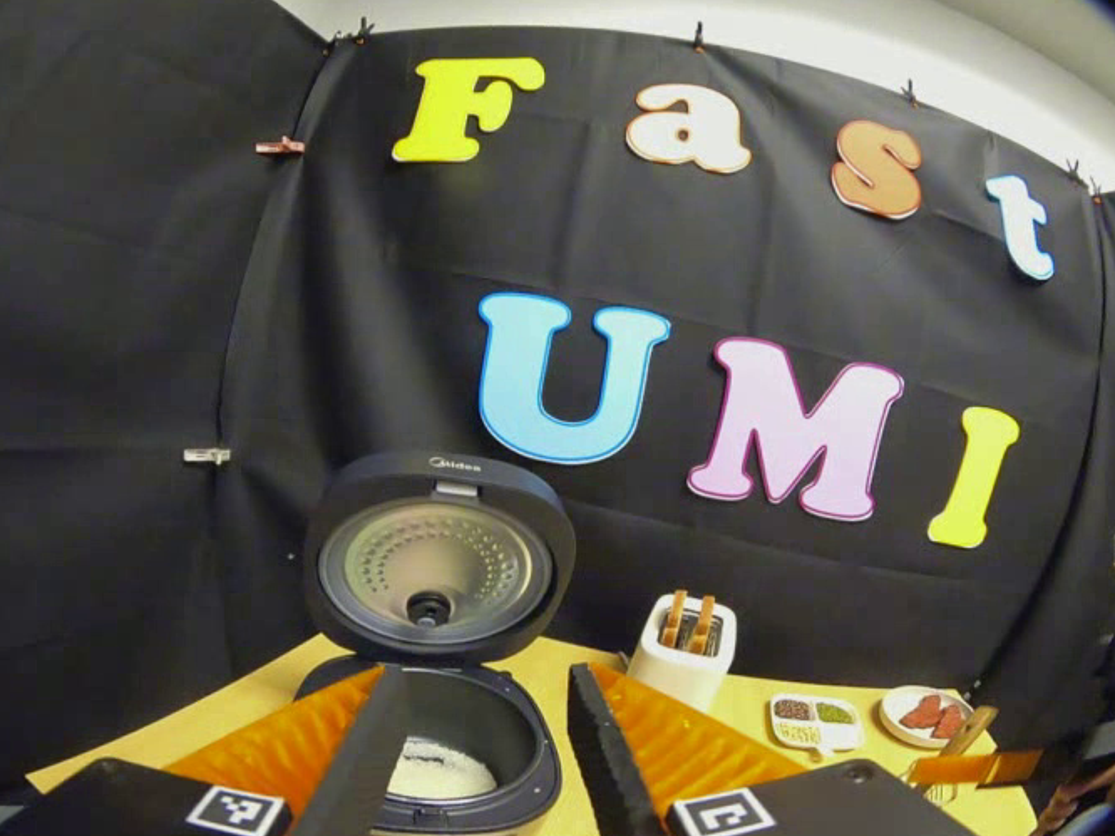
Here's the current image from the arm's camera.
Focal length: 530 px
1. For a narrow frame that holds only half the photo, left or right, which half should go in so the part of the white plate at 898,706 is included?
right
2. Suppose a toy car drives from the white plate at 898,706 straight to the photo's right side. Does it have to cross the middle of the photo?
no
